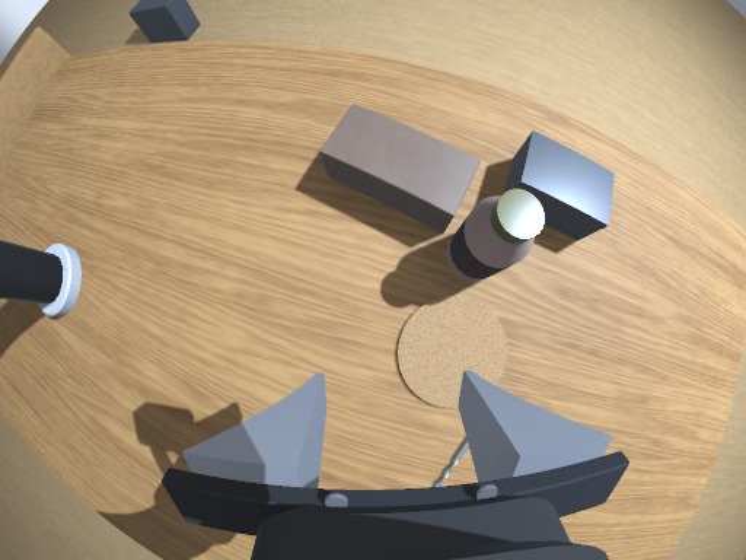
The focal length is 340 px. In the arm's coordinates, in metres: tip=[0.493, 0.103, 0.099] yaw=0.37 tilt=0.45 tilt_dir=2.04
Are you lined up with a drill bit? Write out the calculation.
Drill bit: at (453, 463)
Spot straight below the gripper: (388, 356)
Offset right in the picture: about 0.056 m
Offset up in the picture: about -0.096 m
Picture right, in the arm's axes = (cos(yaw), sin(yaw)) = (cos(0.37), sin(0.37)) = (0.932, 0.362)
Picture up, in the arm's axes = (-sin(yaw), cos(yaw)) = (-0.362, 0.932)
Move = offset right * picture right + offset up * picture up = 0.056 * (0.932, 0.362) + (-0.096) * (-0.362, 0.932) = (0.087, -0.069) m
Goal = tip + move = (0.493, 0.103) + (0.087, -0.069) = (0.580, 0.034) m
Distance to move = sqrt(0.087^2 + (-0.069)^2) = 0.111 m
Lined up (within 0.02 m)? 0.111 >= 0.02, so no
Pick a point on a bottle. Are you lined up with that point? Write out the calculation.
Bottle: at (496, 235)
Spot straight below the gripper: (388, 356)
Offset right in the picture: about 0.063 m
Offset up in the picture: about 0.076 m
Picture right, in the arm's axes = (cos(yaw), sin(yaw)) = (cos(0.37), sin(0.37)) = (0.932, 0.362)
Picture up, in the arm's axes = (-sin(yaw), cos(yaw)) = (-0.362, 0.932)
Move = offset right * picture right + offset up * picture up = 0.063 * (0.932, 0.362) + 0.076 * (-0.362, 0.932) = (0.031, 0.094) m
Goal = tip + move = (0.493, 0.103) + (0.031, 0.094) = (0.524, 0.197) m
Distance to move = sqrt(0.031^2 + 0.094^2) = 0.099 m
Lined up (within 0.02 m)? 0.099 >= 0.02, so no
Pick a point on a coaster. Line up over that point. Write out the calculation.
Coaster: at (450, 347)
Spot straight below the gripper: (388, 356)
Offset right in the picture: about 0.052 m
Offset up in the picture: about 0.006 m
Picture right, in the arm's axes = (cos(yaw), sin(yaw)) = (cos(0.37), sin(0.37)) = (0.932, 0.362)
Picture up, in the arm's axes = (-sin(yaw), cos(yaw)) = (-0.362, 0.932)
Move = offset right * picture right + offset up * picture up = 0.052 * (0.932, 0.362) + 0.006 * (-0.362, 0.932) = (0.046, 0.024) m
Goal = tip + move = (0.493, 0.103) + (0.046, 0.024) = (0.539, 0.127) m
Distance to move = sqrt(0.046^2 + 0.024^2) = 0.052 m
Lined up before moving (within 0.02 m)? 0.052 >= 0.02, so no
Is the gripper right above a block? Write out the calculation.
Block: at (398, 166)
Spot straight below the gripper: (388, 356)
Offset right in the picture: about 0.008 m
Offset up in the picture: about 0.143 m
Picture right, in the arm's axes = (cos(yaw), sin(yaw)) = (cos(0.37), sin(0.37)) = (0.932, 0.362)
Picture up, in the arm's axes = (-sin(yaw), cos(yaw)) = (-0.362, 0.932)
Move = offset right * picture right + offset up * picture up = 0.008 * (0.932, 0.362) + 0.143 * (-0.362, 0.932) = (-0.044, 0.136) m
Goal = tip + move = (0.493, 0.103) + (-0.044, 0.136) = (0.449, 0.239) m
Distance to move = sqrt((-0.044)^2 + 0.136^2) = 0.143 m
Lined up (within 0.02 m)? 0.143 >= 0.02, so no
